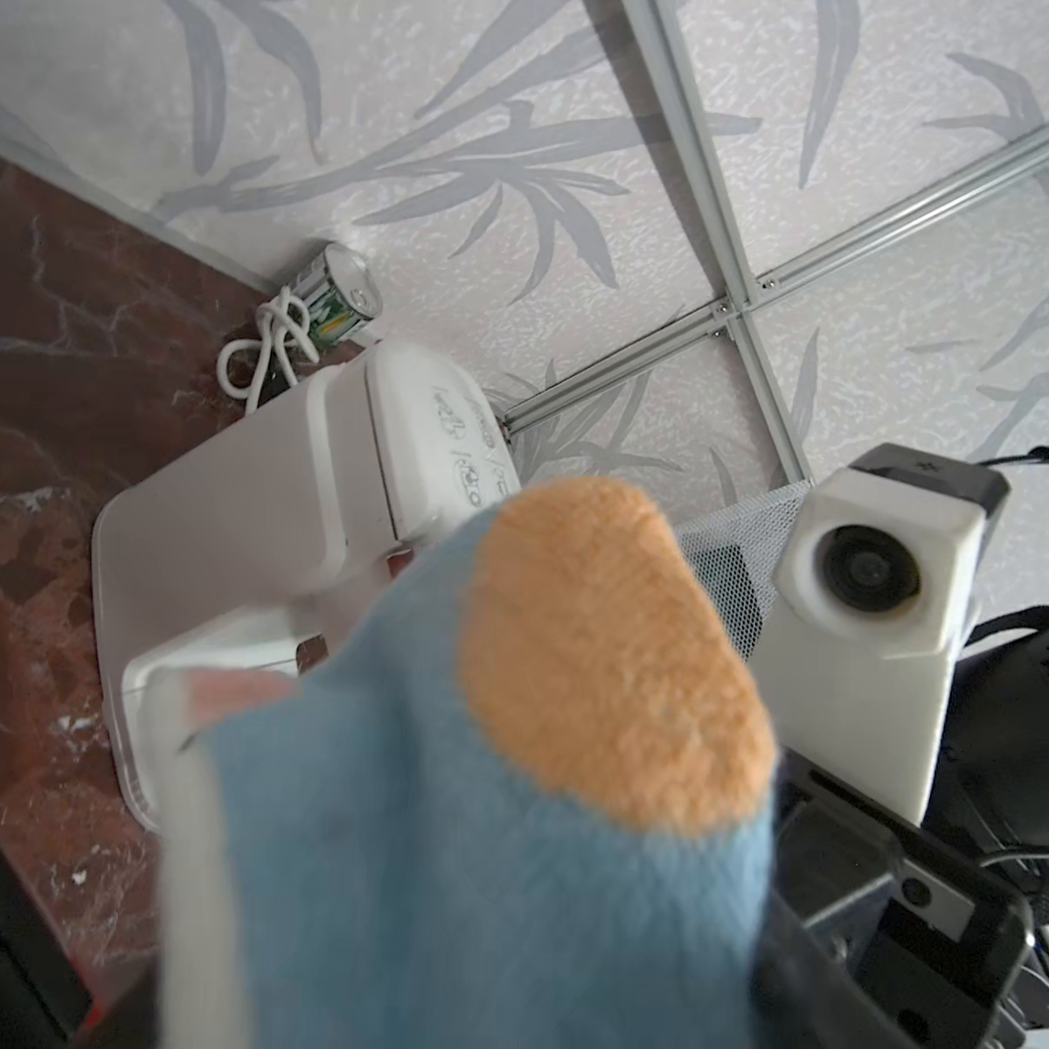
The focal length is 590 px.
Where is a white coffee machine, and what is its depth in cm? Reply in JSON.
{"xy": [246, 509], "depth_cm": 28.9}
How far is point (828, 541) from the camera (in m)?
0.133
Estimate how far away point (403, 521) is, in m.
0.244
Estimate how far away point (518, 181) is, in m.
0.570
